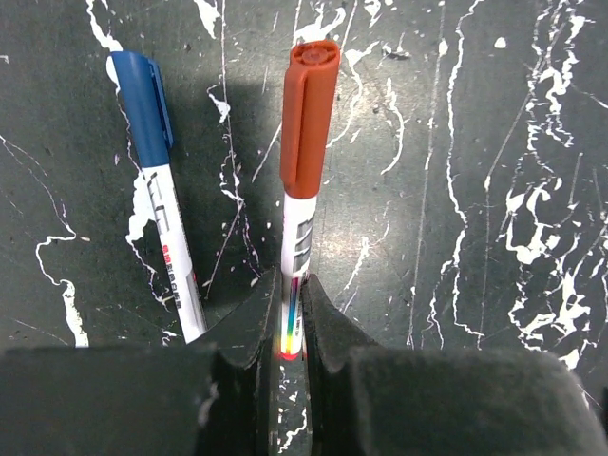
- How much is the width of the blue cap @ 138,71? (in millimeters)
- around 14 mm
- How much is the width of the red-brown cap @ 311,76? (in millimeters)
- around 12 mm
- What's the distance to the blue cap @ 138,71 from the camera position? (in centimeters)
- around 13.2 cm
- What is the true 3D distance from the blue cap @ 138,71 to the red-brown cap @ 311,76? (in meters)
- around 0.080 m
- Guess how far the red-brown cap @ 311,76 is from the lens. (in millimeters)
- around 84 mm
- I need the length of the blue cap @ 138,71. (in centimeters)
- around 4.0 cm
